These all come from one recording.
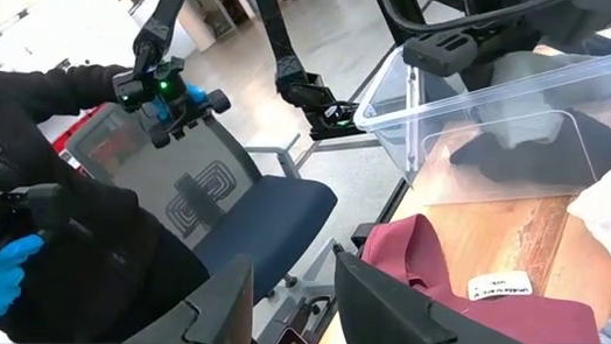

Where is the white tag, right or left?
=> right
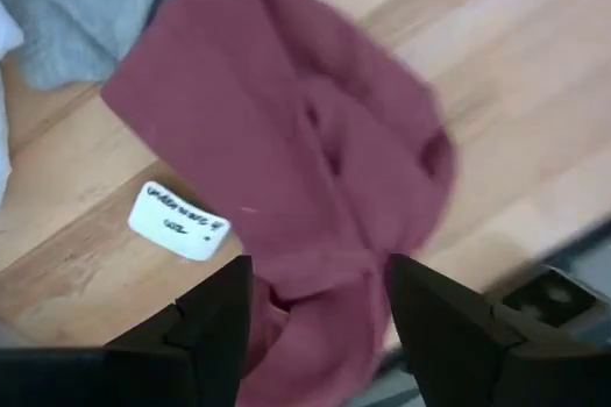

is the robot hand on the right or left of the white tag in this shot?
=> right
